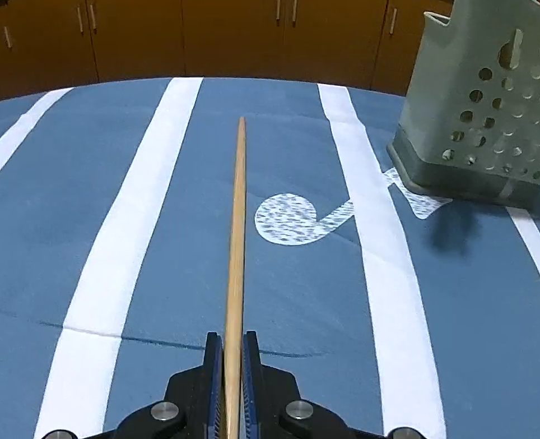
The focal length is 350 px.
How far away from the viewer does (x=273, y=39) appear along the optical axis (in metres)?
1.208

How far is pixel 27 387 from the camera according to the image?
101 mm

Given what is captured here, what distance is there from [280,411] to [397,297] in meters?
0.097

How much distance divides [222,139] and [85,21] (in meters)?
1.311

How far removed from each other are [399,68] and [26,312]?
149.8 cm

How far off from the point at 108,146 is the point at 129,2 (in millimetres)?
1210

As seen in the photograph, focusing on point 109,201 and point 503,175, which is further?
point 503,175

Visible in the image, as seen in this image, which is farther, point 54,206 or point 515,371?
point 54,206

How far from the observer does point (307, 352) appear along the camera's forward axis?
0.129 m

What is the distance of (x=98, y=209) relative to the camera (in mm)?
173

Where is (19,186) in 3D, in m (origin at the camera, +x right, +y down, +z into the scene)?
(-0.161, -0.026, 0.182)

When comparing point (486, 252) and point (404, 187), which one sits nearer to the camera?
point (486, 252)

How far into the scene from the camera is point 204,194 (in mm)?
188

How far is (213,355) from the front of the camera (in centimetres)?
9.8

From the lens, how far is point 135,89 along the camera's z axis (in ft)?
0.909

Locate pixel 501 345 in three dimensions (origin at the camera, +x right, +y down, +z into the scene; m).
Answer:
(0.118, 0.058, 0.137)

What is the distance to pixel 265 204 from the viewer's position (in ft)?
0.613

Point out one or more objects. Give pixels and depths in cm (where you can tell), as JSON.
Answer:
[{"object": "green perforated utensil holder", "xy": [496, 116], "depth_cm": 16.9}, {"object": "thin wooden chopstick", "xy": [237, 228]}]
